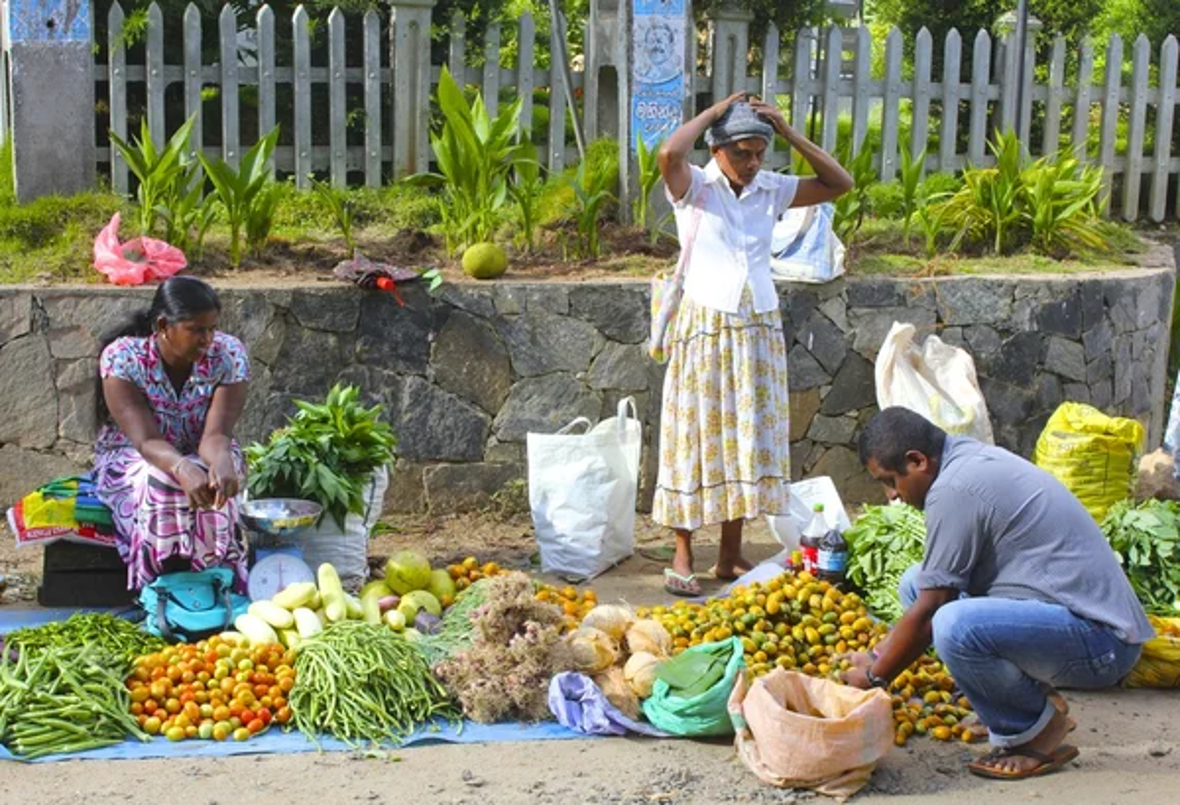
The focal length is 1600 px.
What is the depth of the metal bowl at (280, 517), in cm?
632.0
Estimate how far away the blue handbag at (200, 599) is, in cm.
578.1
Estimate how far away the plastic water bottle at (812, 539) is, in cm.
644.9
